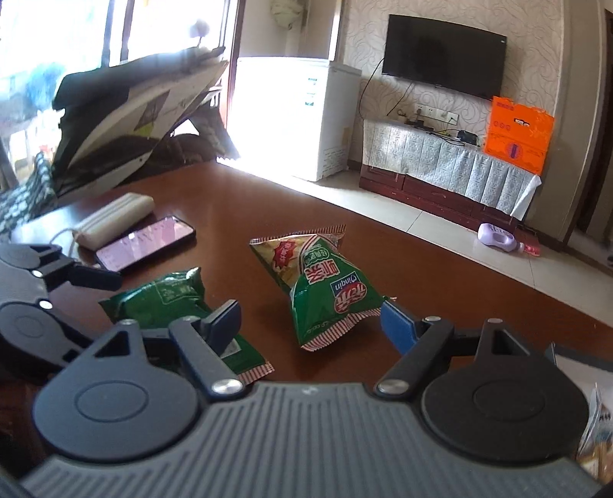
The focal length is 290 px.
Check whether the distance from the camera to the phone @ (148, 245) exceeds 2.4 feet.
No
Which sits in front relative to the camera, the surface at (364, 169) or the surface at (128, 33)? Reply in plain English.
Should be the surface at (128, 33).
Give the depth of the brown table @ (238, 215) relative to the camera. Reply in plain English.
The depth is 1.6 feet.
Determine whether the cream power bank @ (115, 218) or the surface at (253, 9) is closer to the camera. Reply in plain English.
Going with the cream power bank @ (115, 218).
